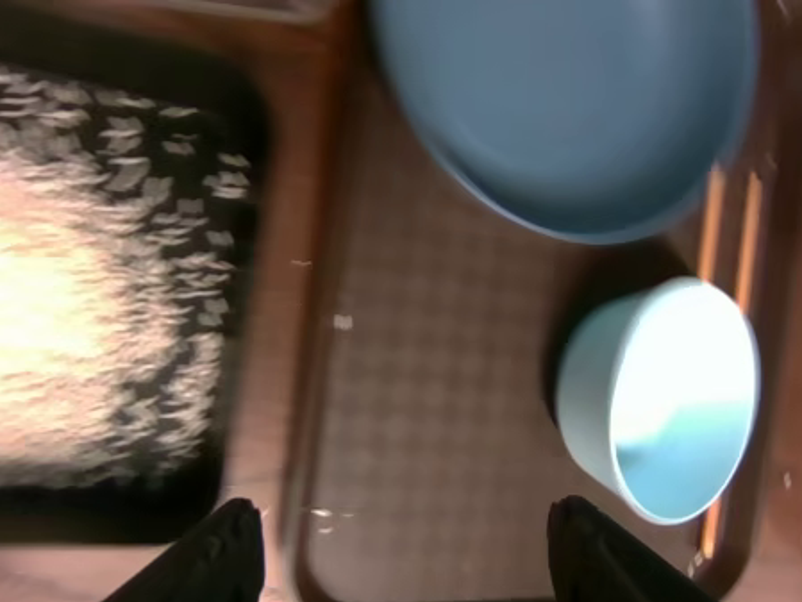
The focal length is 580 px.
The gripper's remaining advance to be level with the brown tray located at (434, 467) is 16.5 cm.
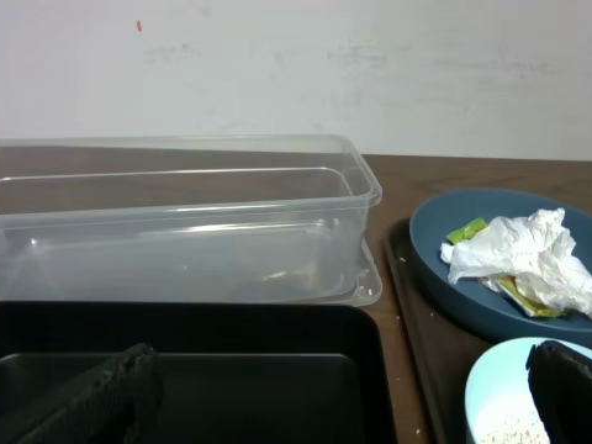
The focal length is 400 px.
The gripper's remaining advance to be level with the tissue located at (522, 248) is 23.7 cm.
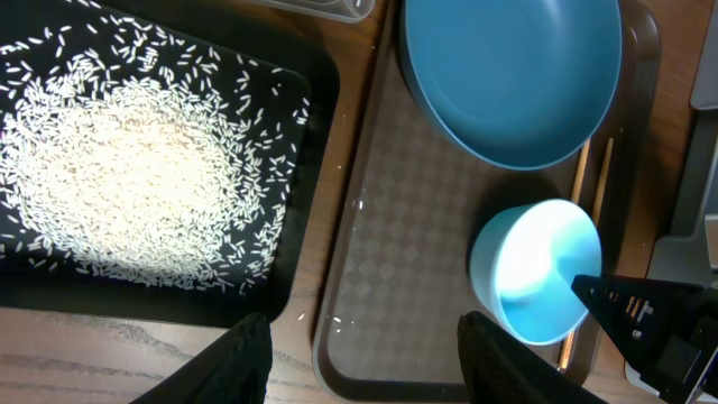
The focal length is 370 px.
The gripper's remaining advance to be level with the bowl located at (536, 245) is 21.7 cm.
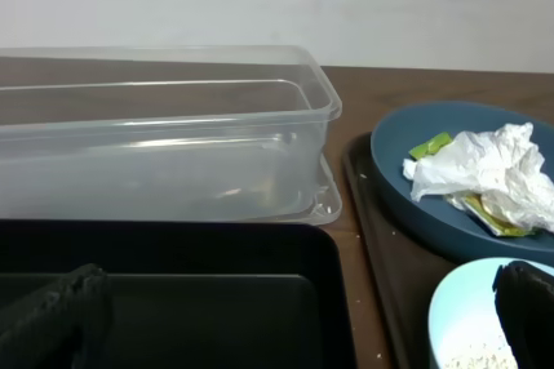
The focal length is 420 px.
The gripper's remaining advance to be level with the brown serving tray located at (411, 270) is 15.9 cm.
